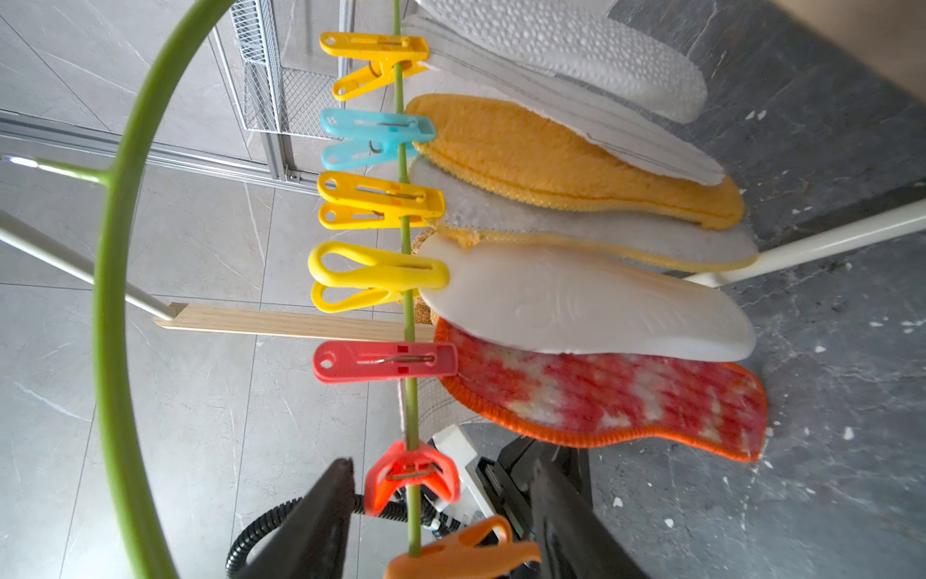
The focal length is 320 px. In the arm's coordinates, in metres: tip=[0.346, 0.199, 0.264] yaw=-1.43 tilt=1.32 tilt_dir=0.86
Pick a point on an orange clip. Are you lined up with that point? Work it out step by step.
Orange clip: pixel (403, 467)
Where the gripper would land if lowered vertically: (882, 453)
Gap right in the picture ≈ -0.024 m
Gap up in the picture ≈ -0.001 m
Picture right, in the arm's axes = (cos(yaw), sin(yaw)) = (cos(-1.43), sin(-1.43)) = (0.140, -0.990)
Picture up, in the arm's axes = (-sin(yaw), cos(yaw)) = (0.990, 0.140)
Move = gap right × picture right + gap up × picture up = -0.024 × (0.140, -0.990) + (-0.001) × (0.990, 0.140) = (-0.004, 0.024) m
Goal = tip + move = (0.346, 0.199) + (-0.004, 0.024) = (0.342, 0.223) m
Length of the move = √((-0.004)² + 0.024²) = 0.024 m
Lined up (within 0.02 m)? 0.024 ≥ 0.02, so no
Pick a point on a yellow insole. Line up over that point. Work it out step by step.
Yellow insole: pixel (506, 149)
Where the gripper would land if lowered vertically: (882, 453)
Gap right in the picture ≈ -0.020 m
Gap up in the picture ≈ 0.142 m
Picture right, in the arm's axes = (cos(yaw), sin(yaw)) = (cos(-1.43), sin(-1.43)) = (0.140, -0.990)
Picture up, in the arm's axes = (-sin(yaw), cos(yaw)) = (0.990, 0.140)
Move = gap right × picture right + gap up × picture up = -0.020 × (0.140, -0.990) + 0.142 × (0.990, 0.140) = (0.138, 0.040) m
Goal = tip + move = (0.346, 0.199) + (0.138, 0.040) = (0.484, 0.239) m
Length of the move = √(0.138² + 0.040²) = 0.144 m
Lined up already (within 0.02 m)? 0.144 ≥ 0.02, so no
